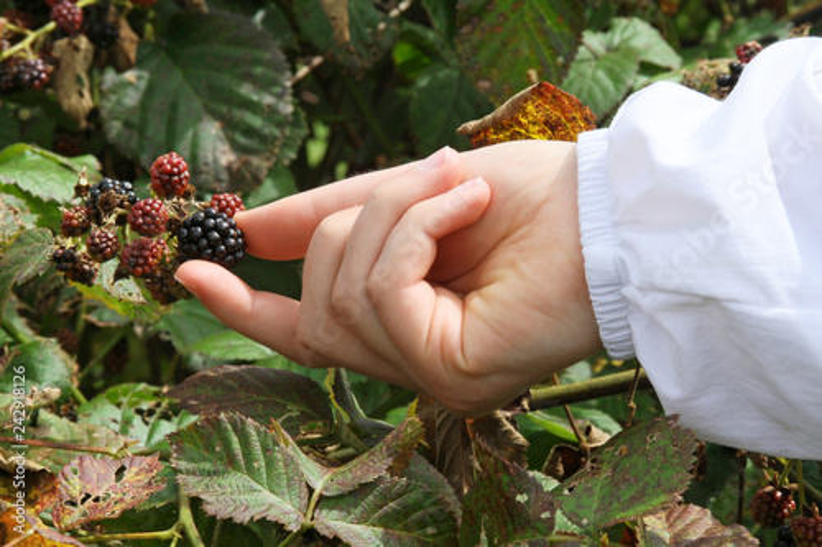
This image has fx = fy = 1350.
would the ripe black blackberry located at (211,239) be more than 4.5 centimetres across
No

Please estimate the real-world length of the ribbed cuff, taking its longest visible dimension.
6.4 centimetres

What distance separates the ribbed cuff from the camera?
37.5 centimetres

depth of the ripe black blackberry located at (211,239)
40.4 centimetres

